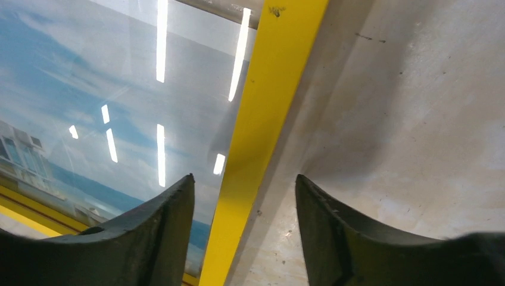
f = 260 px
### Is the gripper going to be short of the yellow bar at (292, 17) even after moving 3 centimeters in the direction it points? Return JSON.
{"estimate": false}

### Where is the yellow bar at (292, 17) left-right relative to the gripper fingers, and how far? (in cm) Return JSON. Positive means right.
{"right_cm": 1.9}

